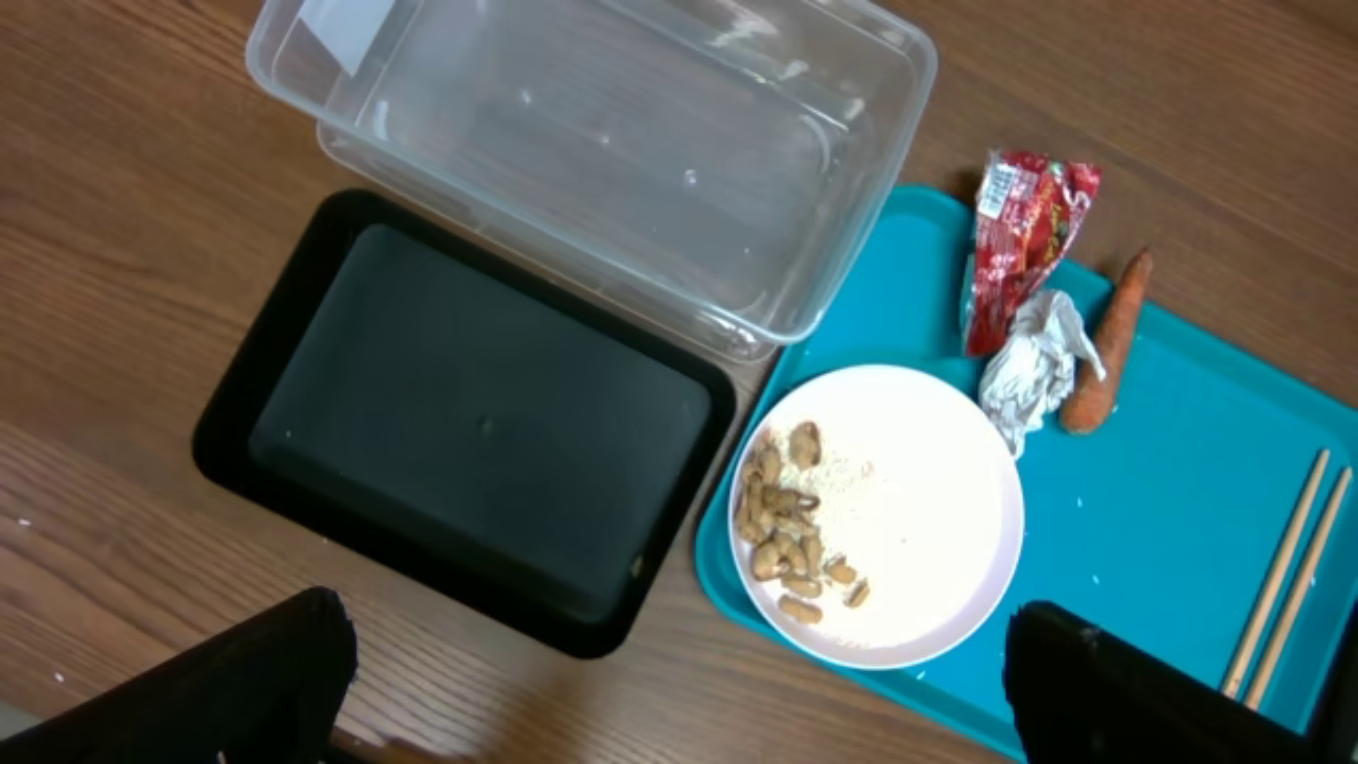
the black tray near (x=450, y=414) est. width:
19.8 cm
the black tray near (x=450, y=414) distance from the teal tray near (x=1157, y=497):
46.8 cm
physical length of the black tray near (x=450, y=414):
28.2 cm
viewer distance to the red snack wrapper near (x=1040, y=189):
42.3 cm
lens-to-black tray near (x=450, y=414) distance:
42.8 cm
